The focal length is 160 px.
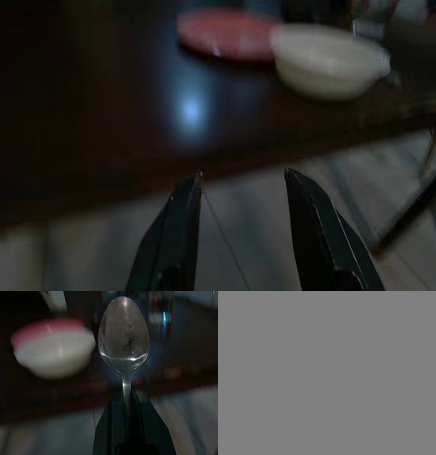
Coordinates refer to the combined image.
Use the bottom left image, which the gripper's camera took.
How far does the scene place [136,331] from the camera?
124 millimetres

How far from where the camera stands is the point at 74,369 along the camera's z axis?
298 mm

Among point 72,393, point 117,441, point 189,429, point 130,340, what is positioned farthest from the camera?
point 189,429

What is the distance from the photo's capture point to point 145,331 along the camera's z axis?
0.416ft

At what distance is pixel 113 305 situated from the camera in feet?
0.424

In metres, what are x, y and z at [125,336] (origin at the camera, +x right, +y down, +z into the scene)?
(0.012, -0.027, 0.123)

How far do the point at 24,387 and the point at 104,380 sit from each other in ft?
0.458

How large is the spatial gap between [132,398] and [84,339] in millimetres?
268

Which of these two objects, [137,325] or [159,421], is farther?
[137,325]

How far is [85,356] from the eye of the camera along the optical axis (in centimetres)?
30.9

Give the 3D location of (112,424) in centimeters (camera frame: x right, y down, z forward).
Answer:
(0.2, 2.3, 7.4)

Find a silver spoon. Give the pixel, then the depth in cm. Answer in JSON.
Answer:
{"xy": [124, 333], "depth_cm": 12.3}

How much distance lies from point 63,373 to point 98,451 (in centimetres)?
24.1

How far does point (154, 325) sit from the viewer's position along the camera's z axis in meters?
0.469

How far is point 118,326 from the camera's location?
0.125 m

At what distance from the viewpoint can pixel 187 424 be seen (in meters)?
1.044

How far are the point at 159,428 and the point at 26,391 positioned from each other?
0.861 ft

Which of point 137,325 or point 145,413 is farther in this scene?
point 137,325
